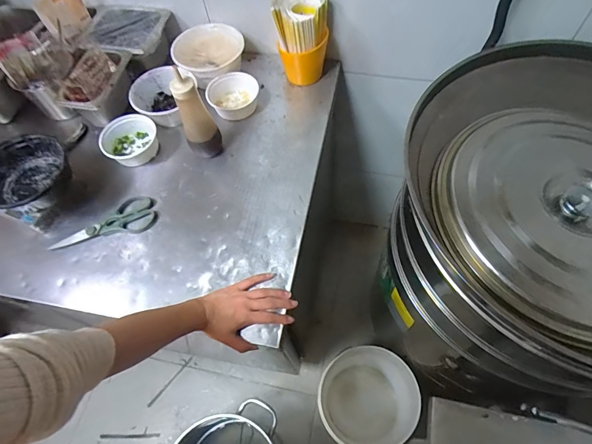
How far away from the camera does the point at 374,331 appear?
1.29 meters

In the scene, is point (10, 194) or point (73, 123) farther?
point (73, 123)

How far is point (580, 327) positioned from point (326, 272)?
1132 millimetres

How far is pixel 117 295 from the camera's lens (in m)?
0.67

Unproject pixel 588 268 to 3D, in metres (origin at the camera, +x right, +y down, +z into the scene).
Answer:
(0.441, 0.070, 0.538)

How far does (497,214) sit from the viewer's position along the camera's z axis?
59.7cm

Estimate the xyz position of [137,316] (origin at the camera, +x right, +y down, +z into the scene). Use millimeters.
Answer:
(-208, 124, 486)

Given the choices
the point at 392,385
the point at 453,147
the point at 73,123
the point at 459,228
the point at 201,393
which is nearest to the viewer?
the point at 459,228

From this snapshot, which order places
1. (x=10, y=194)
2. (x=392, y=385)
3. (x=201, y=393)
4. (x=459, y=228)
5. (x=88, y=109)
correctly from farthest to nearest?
(x=201, y=393), (x=392, y=385), (x=88, y=109), (x=10, y=194), (x=459, y=228)

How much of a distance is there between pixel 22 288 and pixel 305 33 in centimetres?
76.3

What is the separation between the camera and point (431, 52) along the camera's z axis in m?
1.12

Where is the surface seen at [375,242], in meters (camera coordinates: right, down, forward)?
(0.345, 0.091, 1.570)

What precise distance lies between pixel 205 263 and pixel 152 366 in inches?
33.98

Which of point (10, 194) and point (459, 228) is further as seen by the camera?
point (10, 194)

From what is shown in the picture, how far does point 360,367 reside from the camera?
1283 millimetres

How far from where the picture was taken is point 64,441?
1.26m

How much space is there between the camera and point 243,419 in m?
1.03

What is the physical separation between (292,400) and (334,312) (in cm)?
34.2

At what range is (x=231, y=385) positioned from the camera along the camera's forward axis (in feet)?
4.39

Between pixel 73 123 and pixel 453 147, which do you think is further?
pixel 73 123

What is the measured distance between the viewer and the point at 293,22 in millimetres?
774

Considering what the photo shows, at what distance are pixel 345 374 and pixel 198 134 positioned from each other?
3.215 ft

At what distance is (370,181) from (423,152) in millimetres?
751
